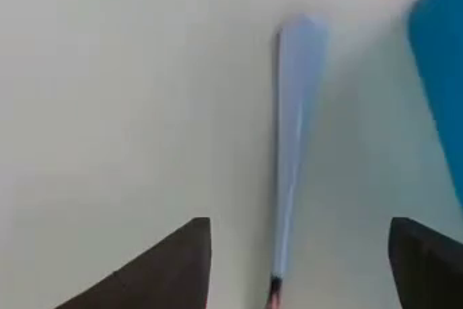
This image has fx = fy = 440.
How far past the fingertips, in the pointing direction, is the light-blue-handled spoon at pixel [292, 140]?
2.4 in

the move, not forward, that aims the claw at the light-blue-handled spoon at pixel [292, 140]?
0.1 in left, then 0.2 in up

